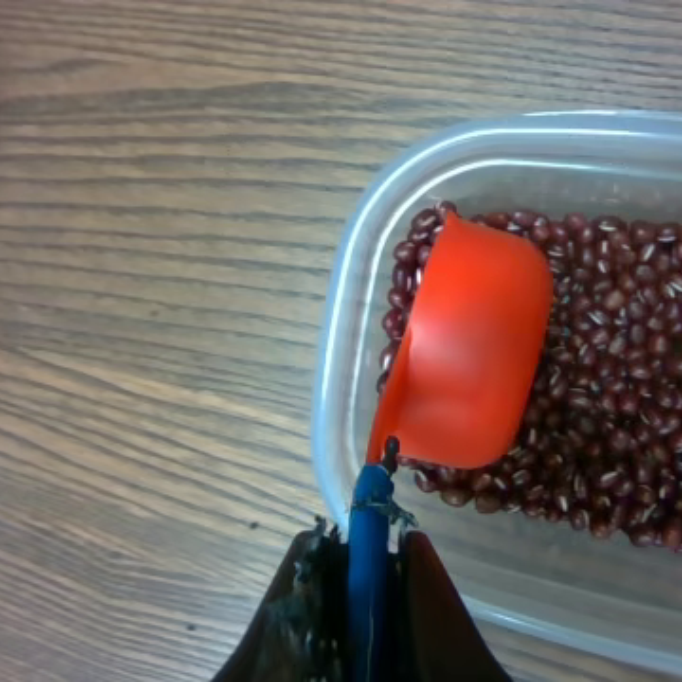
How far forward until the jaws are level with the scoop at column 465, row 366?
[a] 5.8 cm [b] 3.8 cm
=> a
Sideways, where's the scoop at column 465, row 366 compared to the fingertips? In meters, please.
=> Right: 0.019 m.
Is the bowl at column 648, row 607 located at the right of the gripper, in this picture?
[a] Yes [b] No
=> a
